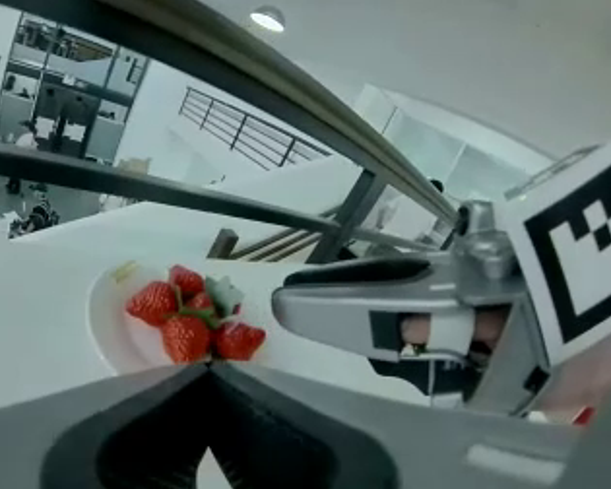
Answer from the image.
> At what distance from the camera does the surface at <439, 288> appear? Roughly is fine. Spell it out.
Fourteen centimetres.
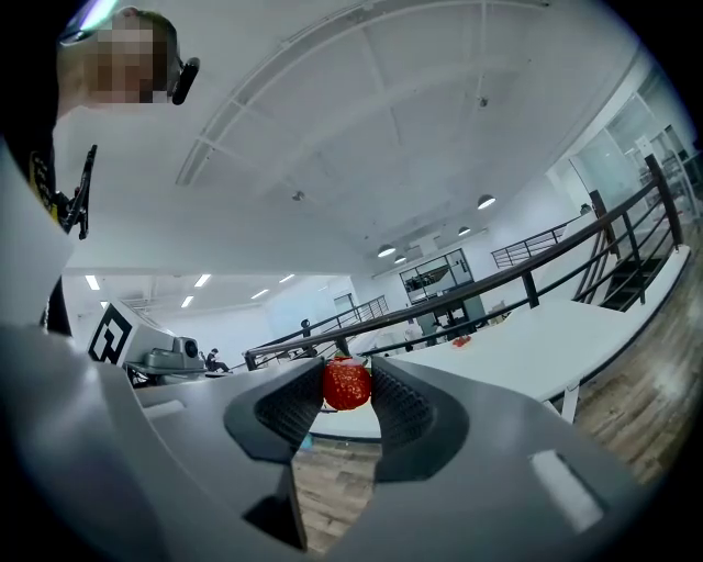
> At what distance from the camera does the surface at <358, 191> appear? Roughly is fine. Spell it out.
Three hundred sixty-six centimetres.
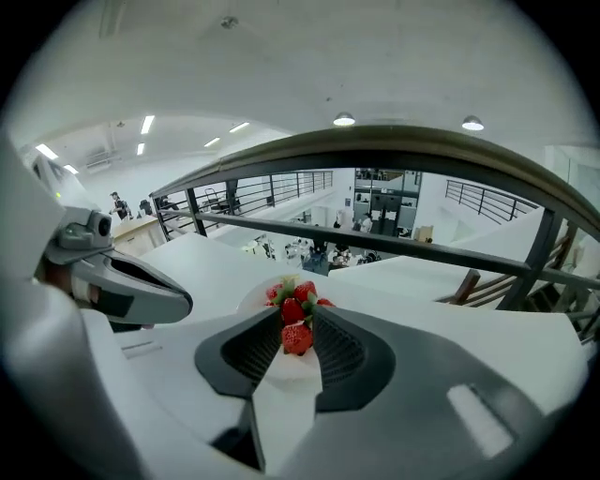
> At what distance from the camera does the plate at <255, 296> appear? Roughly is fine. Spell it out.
Twenty-one centimetres.
